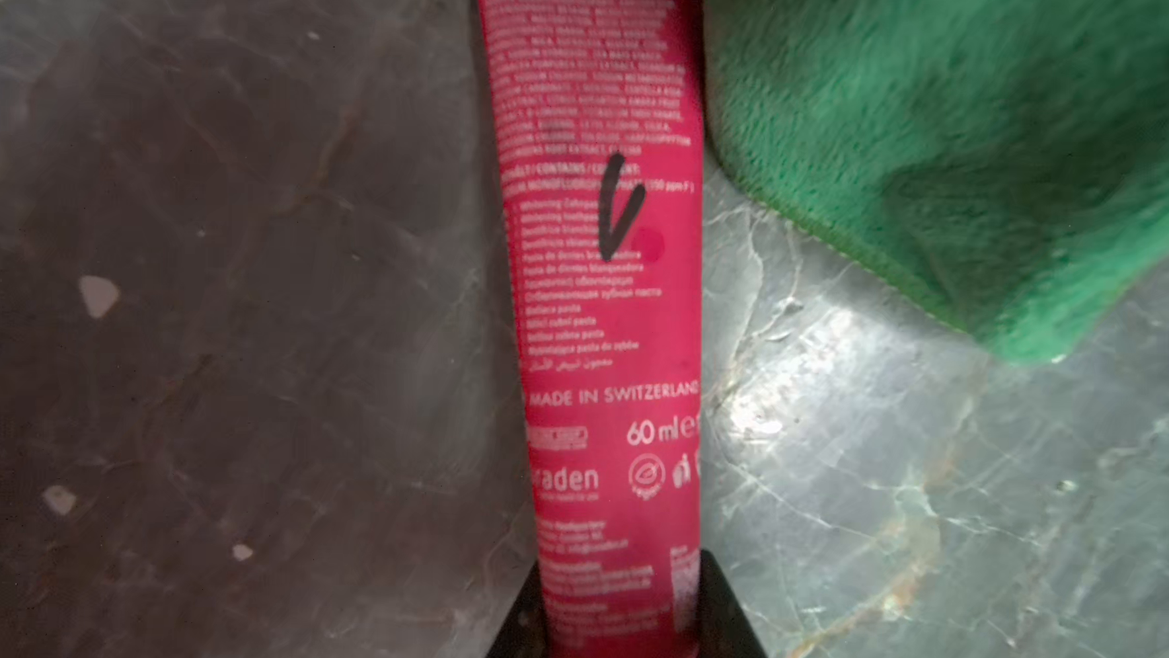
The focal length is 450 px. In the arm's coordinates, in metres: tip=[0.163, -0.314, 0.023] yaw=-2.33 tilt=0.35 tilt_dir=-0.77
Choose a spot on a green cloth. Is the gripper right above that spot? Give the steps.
Green cloth: at (987, 102)
Going straight down, the gripper lands at: (625, 575)
Offset right in the picture ≈ 0.052 m
Offset up in the picture ≈ 0.084 m
Picture right, in the arm's axes = (cos(yaw), sin(yaw)) = (cos(-2.33), sin(-2.33)) = (-0.688, -0.725)
Picture up, in the arm's axes = (-sin(yaw), cos(yaw)) = (0.725, -0.688)
Move = offset right · picture right + offset up · picture up = 0.052 · (-0.688, -0.725) + 0.084 · (0.725, -0.688) = (0.025, -0.095) m
New position = tip + move = (0.163, -0.314) + (0.025, -0.095) = (0.188, -0.409) m
Length of the move = √(0.025² + (-0.095)²) = 0.098 m
Lined up (within 0.02 m)? 0.098 ≥ 0.02, so no
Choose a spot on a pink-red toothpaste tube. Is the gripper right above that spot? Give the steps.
Pink-red toothpaste tube: at (591, 14)
Going straight down, the gripper lands at: (625, 575)
Offset right in the picture ≈ -0.006 m
Offset up in the picture ≈ 0.105 m
Picture right, in the arm's axes = (cos(yaw), sin(yaw)) = (cos(-2.33), sin(-2.33)) = (-0.688, -0.725)
Picture up, in the arm's axes = (-sin(yaw), cos(yaw)) = (0.725, -0.688)
Move = offset right · picture right + offset up · picture up = -0.006 · (-0.688, -0.725) + 0.105 · (0.725, -0.688) = (0.080, -0.068) m
New position = tip + move = (0.163, -0.314) + (0.080, -0.068) = (0.243, -0.382) m
Length of the move = √(0.080² + (-0.068)²) = 0.105 m
Lined up (within 0.02 m)? 0.105 ≥ 0.02, so no
